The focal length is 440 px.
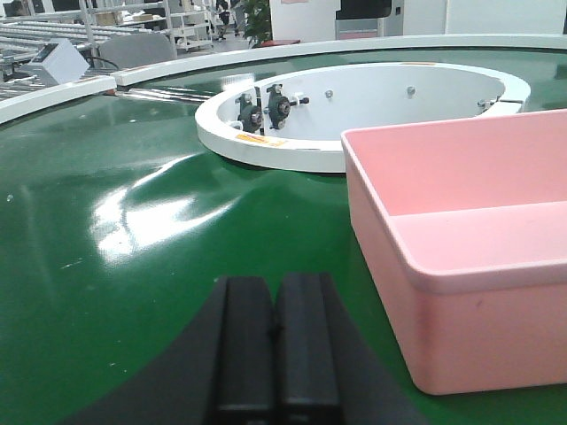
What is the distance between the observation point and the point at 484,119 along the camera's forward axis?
422 millimetres

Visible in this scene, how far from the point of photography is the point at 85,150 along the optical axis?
77.0 centimetres

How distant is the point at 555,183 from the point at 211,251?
356 mm

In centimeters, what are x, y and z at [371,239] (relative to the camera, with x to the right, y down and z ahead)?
(7.6, 3.7, 34.2)

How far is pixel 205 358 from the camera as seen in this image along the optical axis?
8.4 cm

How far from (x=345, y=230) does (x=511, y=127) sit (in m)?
0.189

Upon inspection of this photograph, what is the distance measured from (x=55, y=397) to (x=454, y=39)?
1.498 metres

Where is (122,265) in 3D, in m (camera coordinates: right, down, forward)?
(-0.149, 0.072, 0.430)

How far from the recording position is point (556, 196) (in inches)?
17.85

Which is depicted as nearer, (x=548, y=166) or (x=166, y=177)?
(x=548, y=166)

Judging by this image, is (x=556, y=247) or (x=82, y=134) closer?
(x=556, y=247)

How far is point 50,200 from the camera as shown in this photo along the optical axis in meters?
0.588

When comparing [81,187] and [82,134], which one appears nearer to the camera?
[81,187]

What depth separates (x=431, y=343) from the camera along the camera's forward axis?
243 millimetres

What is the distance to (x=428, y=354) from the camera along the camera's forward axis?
0.248 metres

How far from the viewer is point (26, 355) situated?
1.091ft

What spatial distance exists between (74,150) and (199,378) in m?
0.783
